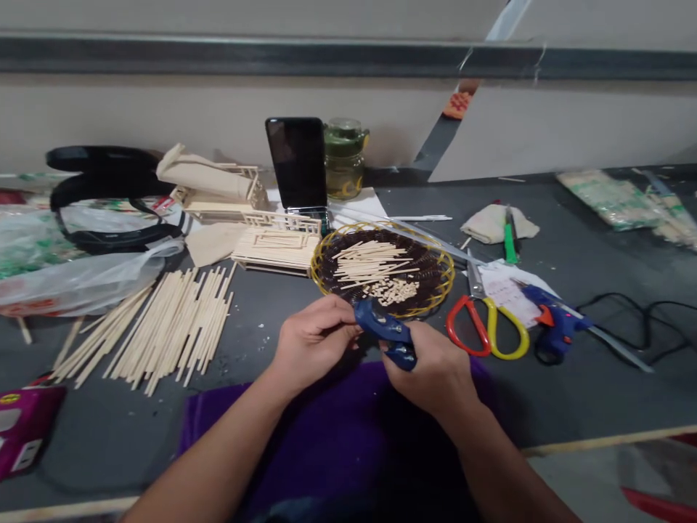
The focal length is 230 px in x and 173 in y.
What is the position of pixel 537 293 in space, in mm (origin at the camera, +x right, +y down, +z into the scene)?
(298, 68, 375)

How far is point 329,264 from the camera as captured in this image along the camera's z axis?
36.8 cm

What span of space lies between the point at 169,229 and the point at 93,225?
12.9 centimetres

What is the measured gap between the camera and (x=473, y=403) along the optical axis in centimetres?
22.5

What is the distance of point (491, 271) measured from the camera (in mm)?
408

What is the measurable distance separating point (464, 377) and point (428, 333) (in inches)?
2.49

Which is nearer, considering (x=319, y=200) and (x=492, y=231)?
(x=319, y=200)

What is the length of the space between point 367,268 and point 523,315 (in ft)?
0.842

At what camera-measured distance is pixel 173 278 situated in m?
0.360

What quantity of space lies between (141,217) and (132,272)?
0.565ft

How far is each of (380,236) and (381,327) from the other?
0.780 feet

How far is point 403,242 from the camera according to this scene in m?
0.408

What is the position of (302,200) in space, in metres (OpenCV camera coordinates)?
(-0.078, -0.137, 0.385)

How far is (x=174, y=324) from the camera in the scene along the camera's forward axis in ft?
1.037

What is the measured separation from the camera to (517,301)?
1.250 ft

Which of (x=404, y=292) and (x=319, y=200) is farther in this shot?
(x=319, y=200)

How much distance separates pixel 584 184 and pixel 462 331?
552mm

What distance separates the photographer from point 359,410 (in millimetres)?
268

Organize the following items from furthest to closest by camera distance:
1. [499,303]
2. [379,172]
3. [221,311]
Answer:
1. [379,172]
2. [499,303]
3. [221,311]

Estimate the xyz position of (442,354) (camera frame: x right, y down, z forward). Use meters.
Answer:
(0.093, 0.122, 0.230)

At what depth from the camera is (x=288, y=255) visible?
0.346 m

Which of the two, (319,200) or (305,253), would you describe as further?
(319,200)

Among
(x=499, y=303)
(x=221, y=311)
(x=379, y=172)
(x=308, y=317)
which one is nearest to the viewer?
(x=308, y=317)
